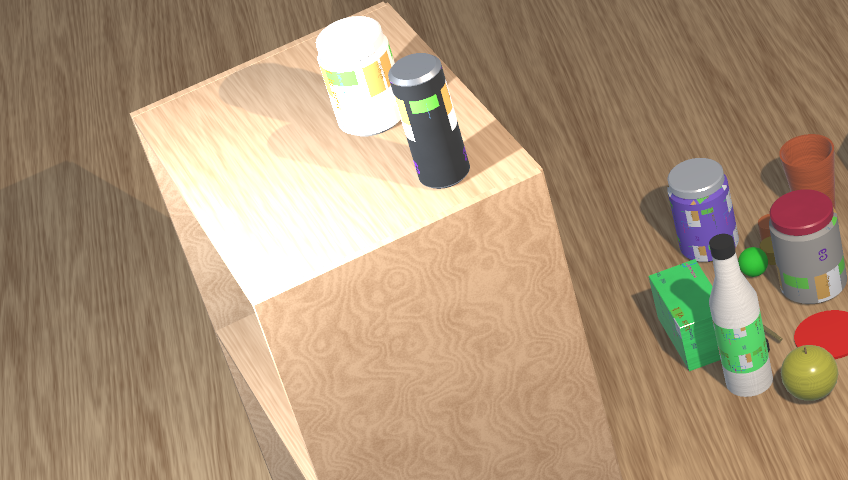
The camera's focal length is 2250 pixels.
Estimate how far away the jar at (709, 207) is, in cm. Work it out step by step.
Real size ≈ 7.9 cm
Edges: (673, 215), (731, 204)
Apparent size = √((731 − 673)² + (215 − 204)²) = 59 px
Distance from the camera = focal length × real size ÷ apparent size = 2250 × 7.9 ÷ 59 = 301.3 cm
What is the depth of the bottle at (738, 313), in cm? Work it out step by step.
Real size ≈ 5.9 cm
Edges: (712, 319), (759, 310)
Apparent size = √((759 − 712)² + (319 − 310)²) = 48 px
Distance from the camera = focal length × real size ÷ apparent size = 2250 × 5.9 ÷ 48 = 276.6 cm
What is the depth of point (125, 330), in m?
3.269
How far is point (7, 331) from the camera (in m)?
3.336
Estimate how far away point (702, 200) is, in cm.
300.8
